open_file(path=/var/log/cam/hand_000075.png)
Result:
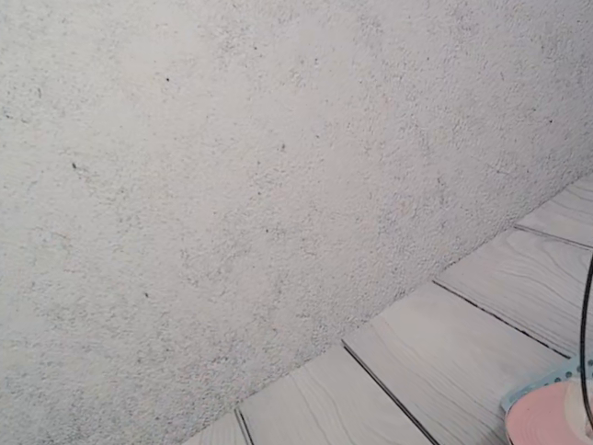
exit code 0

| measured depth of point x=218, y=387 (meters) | 0.648 |
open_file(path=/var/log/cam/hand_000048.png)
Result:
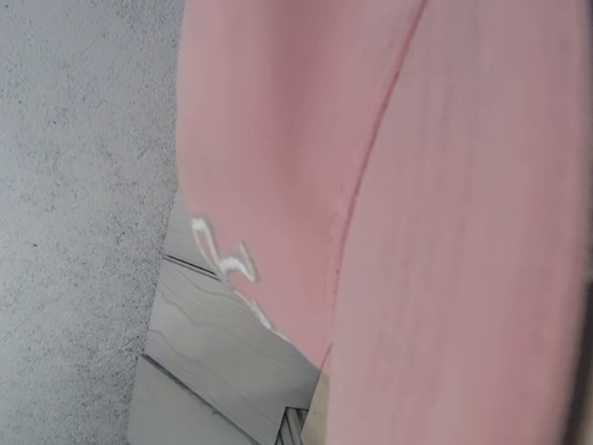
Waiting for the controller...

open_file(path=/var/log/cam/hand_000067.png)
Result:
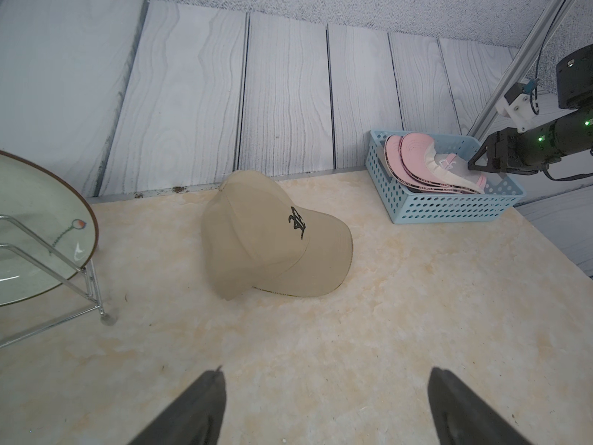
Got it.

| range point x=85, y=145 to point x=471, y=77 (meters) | 0.762 |
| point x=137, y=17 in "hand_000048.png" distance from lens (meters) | 0.588 |
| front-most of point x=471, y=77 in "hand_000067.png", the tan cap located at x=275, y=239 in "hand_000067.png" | tan cap located at x=275, y=239 in "hand_000067.png" |
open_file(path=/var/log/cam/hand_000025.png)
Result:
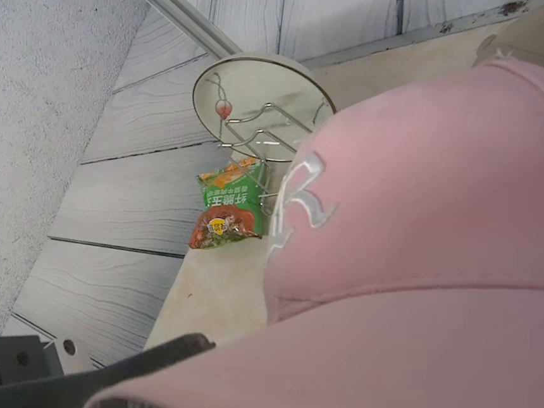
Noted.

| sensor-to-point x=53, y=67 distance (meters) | 0.601 |
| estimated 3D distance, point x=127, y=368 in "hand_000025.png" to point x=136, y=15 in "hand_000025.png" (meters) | 0.696 |
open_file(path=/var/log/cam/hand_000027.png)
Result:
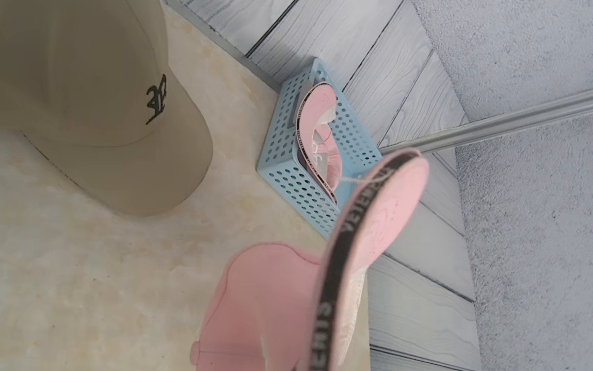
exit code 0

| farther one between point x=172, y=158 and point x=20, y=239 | point x=172, y=158 |
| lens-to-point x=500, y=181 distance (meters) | 0.727 |
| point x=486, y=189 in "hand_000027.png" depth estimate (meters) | 0.737 |
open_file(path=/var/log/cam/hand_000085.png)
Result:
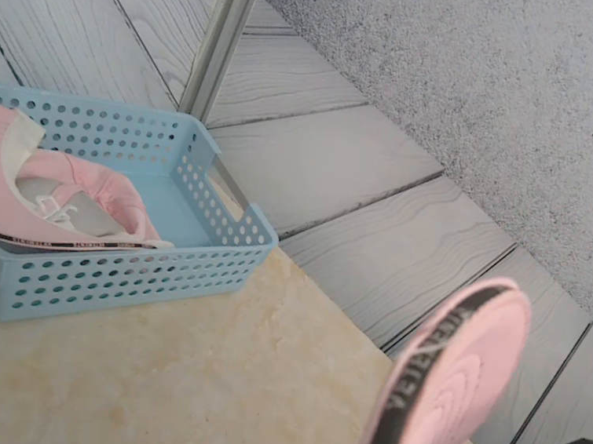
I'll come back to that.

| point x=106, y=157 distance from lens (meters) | 0.615 |
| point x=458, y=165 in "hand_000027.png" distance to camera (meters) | 0.780 |
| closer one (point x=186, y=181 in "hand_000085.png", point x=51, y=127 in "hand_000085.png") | point x=51, y=127 in "hand_000085.png" |
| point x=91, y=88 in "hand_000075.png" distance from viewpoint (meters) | 0.593 |
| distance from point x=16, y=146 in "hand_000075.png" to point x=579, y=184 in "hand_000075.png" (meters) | 0.625 |
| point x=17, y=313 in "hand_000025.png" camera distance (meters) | 0.583 |
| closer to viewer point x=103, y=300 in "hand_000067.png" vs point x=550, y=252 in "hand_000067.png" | point x=103, y=300 in "hand_000067.png" |
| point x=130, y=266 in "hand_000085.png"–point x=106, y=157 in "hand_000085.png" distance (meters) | 0.173 |
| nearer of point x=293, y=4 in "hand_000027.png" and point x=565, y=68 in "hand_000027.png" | point x=293, y=4 in "hand_000027.png" |
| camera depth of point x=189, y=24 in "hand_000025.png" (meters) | 0.683 |
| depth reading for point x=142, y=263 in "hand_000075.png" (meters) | 0.617 |
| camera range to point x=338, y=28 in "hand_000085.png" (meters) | 0.720 |
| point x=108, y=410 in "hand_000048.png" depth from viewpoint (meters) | 0.672 |
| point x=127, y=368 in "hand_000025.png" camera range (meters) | 0.124 |
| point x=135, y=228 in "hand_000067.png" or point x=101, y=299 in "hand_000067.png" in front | point x=101, y=299 in "hand_000067.png" |
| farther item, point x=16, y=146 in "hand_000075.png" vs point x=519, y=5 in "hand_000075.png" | point x=519, y=5 in "hand_000075.png" |
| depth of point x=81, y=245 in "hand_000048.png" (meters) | 0.622 |
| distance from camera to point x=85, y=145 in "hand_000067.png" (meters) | 0.378 |
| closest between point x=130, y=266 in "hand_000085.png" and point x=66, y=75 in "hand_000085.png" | point x=130, y=266 in "hand_000085.png" |
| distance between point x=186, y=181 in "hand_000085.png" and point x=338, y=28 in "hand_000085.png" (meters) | 0.261 |
